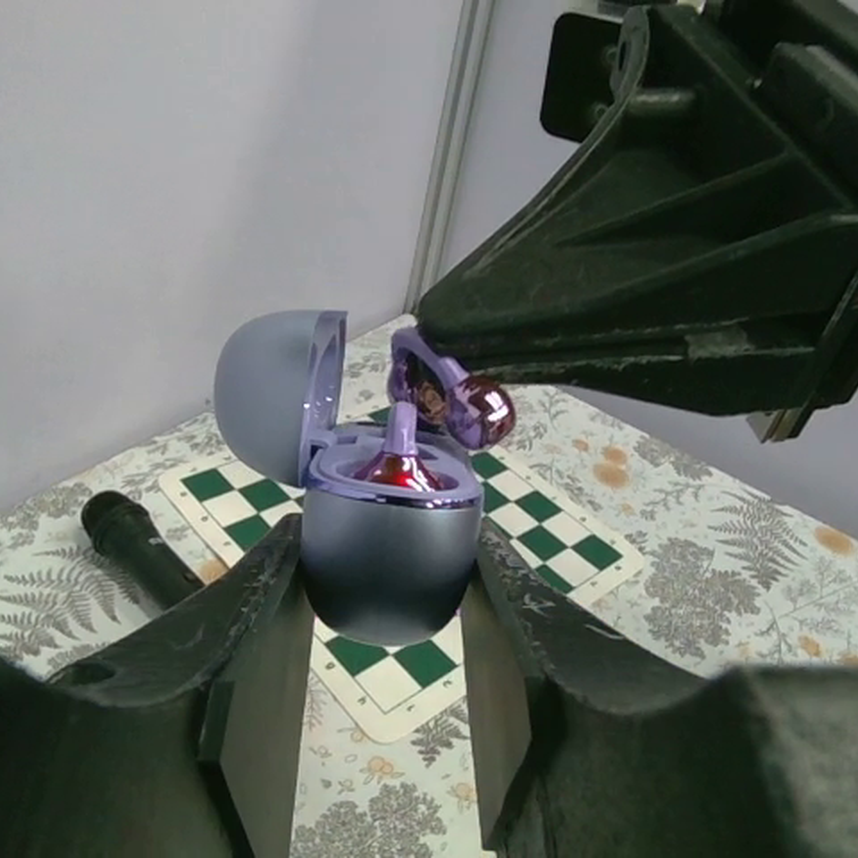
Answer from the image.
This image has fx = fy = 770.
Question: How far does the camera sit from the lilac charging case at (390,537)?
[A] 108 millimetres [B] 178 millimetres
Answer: [A]

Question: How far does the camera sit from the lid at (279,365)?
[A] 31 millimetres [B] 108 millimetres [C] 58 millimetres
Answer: [B]

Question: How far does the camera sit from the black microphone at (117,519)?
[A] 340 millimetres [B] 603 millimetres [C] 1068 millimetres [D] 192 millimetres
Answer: [B]

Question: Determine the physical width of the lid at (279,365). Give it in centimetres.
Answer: 1.8 centimetres.

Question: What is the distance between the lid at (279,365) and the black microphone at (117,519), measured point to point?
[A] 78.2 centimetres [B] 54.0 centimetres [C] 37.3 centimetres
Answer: [B]

